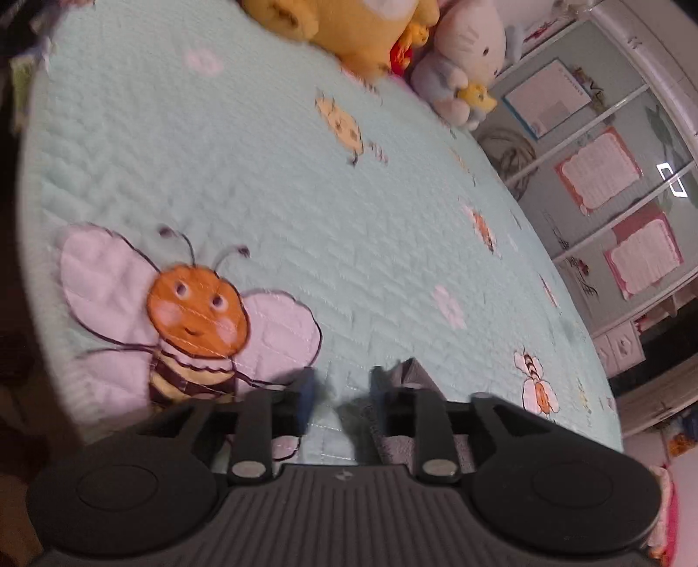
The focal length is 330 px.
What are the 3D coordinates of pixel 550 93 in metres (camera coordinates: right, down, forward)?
(1.471, -1.436, 1.618)

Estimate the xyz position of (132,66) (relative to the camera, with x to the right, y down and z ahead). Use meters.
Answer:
(-0.172, -0.188, 0.172)

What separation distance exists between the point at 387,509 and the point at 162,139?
0.225 meters

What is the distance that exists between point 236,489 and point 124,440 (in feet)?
0.110

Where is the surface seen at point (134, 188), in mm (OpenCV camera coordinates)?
(-114, -59, 144)

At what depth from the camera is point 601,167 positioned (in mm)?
1641

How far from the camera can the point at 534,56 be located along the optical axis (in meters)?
1.536

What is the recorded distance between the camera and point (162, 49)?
20.5 centimetres

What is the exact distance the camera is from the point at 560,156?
1788 mm

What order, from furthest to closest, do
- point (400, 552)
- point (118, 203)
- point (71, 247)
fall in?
point (118, 203)
point (71, 247)
point (400, 552)

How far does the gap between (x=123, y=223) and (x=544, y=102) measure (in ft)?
8.385

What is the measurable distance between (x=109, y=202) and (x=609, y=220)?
270.9cm

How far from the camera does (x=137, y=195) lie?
0.471ft

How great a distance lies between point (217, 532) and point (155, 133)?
0.722 feet

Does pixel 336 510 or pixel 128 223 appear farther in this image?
pixel 128 223

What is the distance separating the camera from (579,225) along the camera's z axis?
1.906m

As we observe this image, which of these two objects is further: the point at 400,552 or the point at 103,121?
the point at 103,121

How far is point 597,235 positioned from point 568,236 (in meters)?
0.253

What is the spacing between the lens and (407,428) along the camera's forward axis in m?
0.097

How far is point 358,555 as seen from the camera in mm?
44

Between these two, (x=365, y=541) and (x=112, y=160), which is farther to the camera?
(x=112, y=160)

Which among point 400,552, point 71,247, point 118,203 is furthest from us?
point 118,203

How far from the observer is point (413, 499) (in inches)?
2.20
